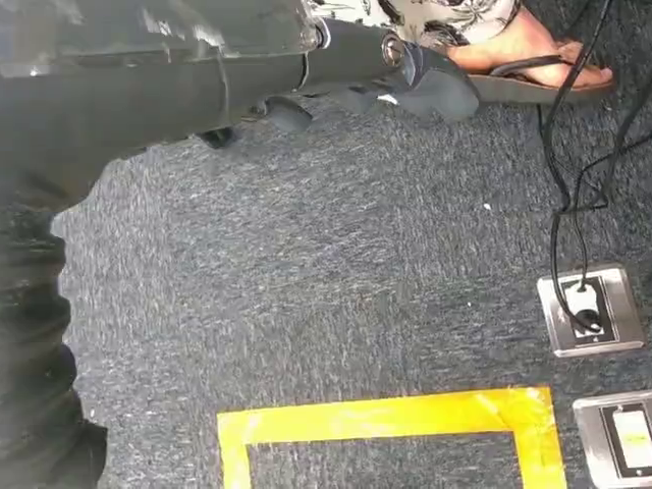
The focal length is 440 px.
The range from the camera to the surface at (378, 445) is 68 centimeters.
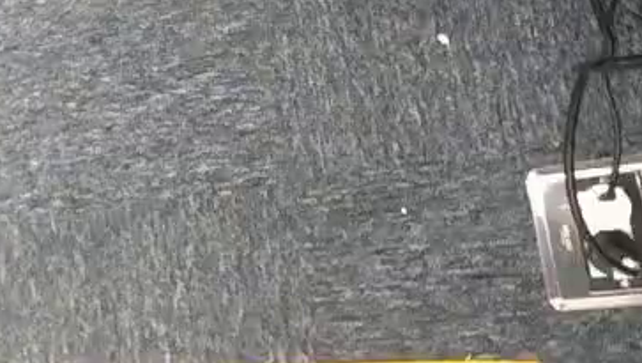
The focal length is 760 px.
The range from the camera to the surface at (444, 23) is 66 centimeters.
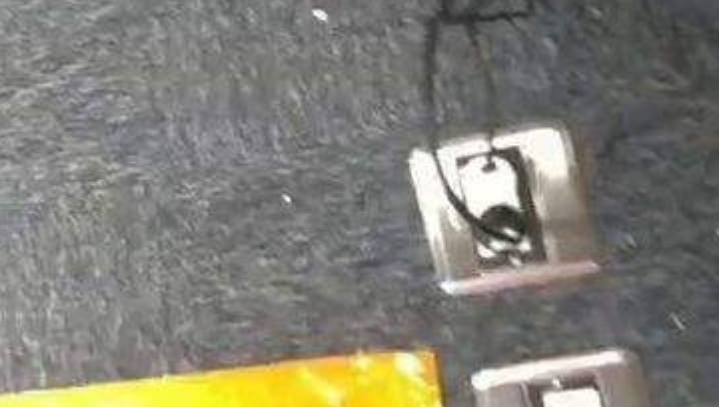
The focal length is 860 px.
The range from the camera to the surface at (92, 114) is 70 centimeters.
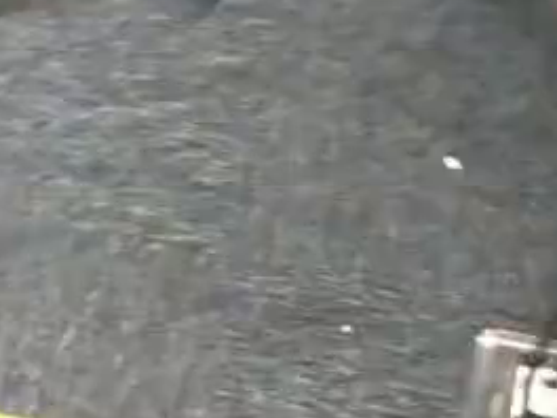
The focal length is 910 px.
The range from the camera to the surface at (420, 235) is 68 centimeters.
